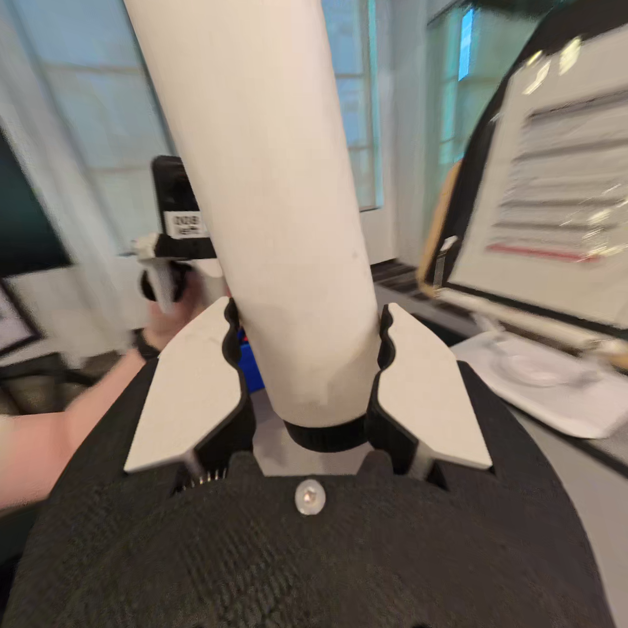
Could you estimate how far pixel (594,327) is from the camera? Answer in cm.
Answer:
Around 27.4 centimeters.
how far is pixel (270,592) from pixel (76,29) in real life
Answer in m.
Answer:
Around 3.325 meters.
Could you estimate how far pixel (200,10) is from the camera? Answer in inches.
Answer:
Around 3.1 inches.
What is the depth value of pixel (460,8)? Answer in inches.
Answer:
Around 121.2 inches.
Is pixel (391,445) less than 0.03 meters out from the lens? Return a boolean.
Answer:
False
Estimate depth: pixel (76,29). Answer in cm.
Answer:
Around 192.6 centimeters.
